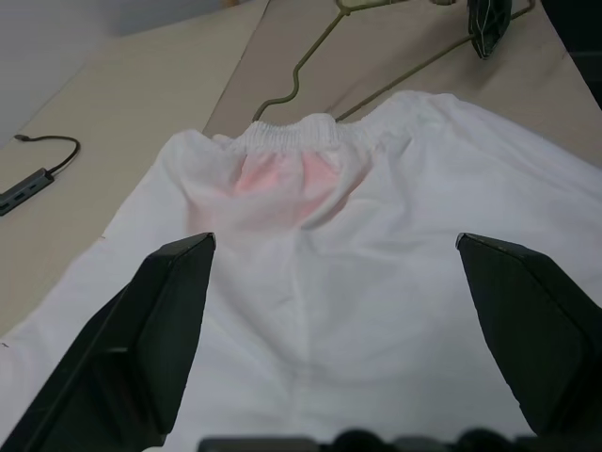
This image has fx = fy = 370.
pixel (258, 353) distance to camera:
9.4 inches
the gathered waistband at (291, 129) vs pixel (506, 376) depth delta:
11.1 inches
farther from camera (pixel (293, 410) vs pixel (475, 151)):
Pixel (475, 151)
